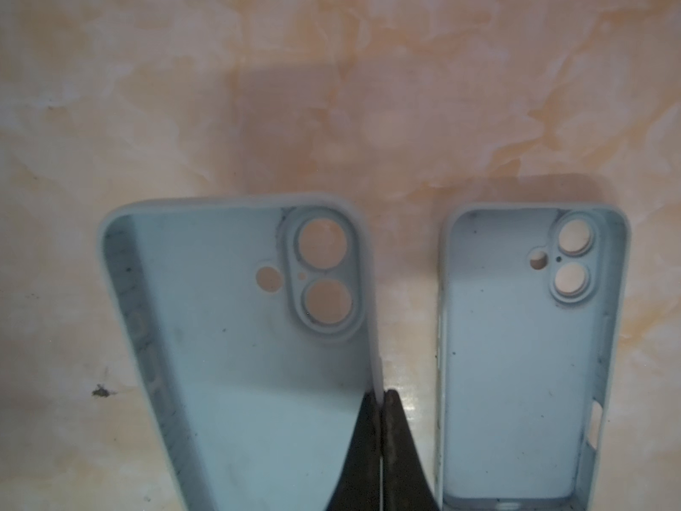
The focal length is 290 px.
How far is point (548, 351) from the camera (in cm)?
13.0
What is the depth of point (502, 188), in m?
0.120
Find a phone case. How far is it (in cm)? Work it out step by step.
Position in the image: (527, 336)
Edge pixels: (439, 353), (612, 360)
Size in pixels = √((612 − 439)² + (360 − 353)²) = 173 px
Actual size ≈ 7.8 cm
Distance = focal length × actual size ÷ size in pixels = 290 × 7.8 ÷ 173 = 13.1 cm
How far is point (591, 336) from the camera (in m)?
0.128
